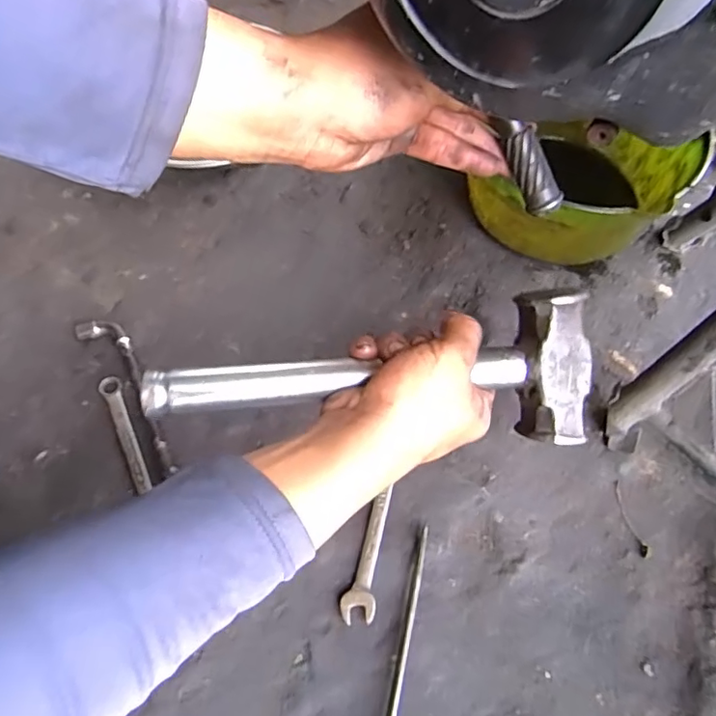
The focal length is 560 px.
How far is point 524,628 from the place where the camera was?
342mm

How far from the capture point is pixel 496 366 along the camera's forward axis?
1.114 ft

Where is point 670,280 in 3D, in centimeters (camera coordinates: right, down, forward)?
(26.3, -6.5, 47.1)

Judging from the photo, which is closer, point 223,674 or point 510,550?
point 223,674

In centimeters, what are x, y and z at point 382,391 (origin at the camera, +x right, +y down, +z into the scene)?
(1.3, 1.7, 28.7)

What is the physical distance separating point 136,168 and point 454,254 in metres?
0.293

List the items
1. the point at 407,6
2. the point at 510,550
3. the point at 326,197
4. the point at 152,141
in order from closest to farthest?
1. the point at 407,6
2. the point at 152,141
3. the point at 510,550
4. the point at 326,197

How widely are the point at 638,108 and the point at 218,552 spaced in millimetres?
227

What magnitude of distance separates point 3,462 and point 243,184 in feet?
1.012

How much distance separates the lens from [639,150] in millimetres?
488

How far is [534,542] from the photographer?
14.53 inches

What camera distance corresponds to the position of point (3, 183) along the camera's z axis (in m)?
0.536

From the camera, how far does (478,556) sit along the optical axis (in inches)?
14.25

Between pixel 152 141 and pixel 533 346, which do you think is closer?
pixel 152 141

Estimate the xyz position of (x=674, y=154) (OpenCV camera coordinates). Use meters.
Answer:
(0.255, -0.164, 0.450)

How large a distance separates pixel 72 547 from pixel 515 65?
0.802ft

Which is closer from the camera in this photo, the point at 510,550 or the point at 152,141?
the point at 152,141

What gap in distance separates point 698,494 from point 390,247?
0.298 meters

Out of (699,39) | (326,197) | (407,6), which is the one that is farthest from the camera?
(326,197)

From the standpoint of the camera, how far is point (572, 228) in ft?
1.344

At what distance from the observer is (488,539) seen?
36.9cm

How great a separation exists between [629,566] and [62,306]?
0.469m

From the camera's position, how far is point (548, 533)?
0.374 metres
